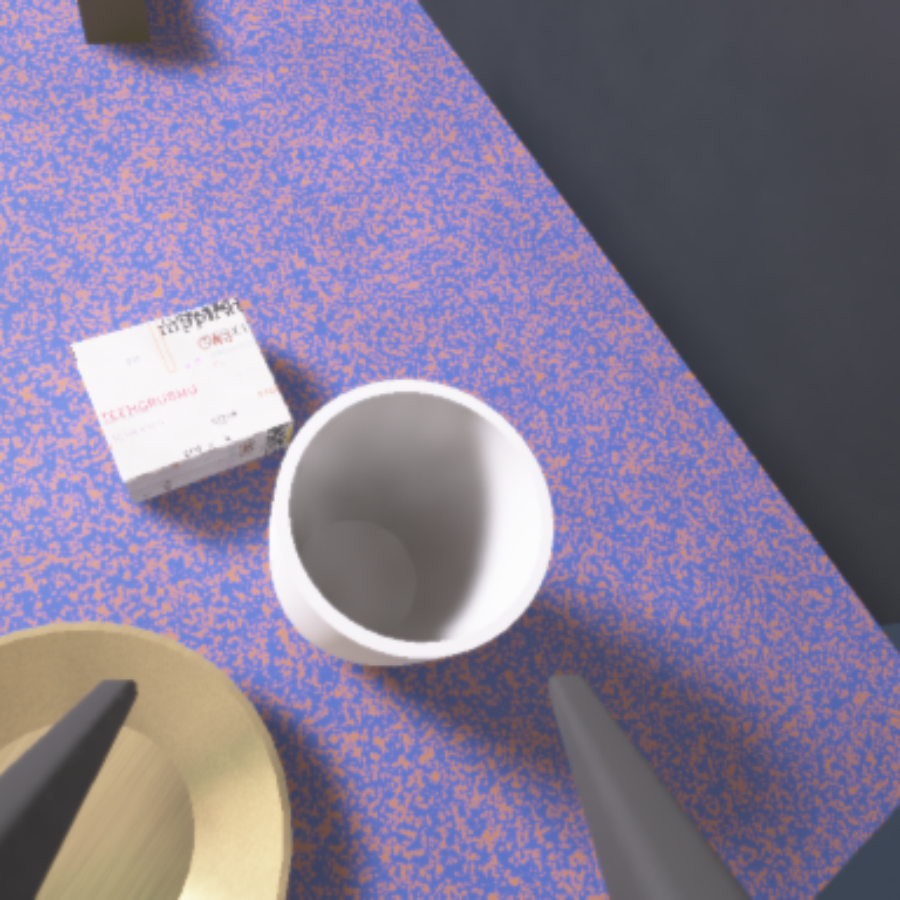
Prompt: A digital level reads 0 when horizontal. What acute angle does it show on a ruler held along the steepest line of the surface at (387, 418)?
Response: about 89 degrees

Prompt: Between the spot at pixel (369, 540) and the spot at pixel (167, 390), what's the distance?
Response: about 10.4 centimeters

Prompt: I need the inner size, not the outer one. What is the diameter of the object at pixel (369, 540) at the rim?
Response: about 7.4 centimeters

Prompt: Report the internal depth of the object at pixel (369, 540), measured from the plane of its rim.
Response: about 11.3 centimeters

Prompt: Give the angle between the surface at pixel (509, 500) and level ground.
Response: about 89 degrees

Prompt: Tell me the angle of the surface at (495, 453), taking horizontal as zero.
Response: about 90 degrees

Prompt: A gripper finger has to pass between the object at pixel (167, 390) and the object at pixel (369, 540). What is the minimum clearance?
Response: about 3.1 centimeters

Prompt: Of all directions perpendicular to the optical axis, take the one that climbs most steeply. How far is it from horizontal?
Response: about 26 degrees

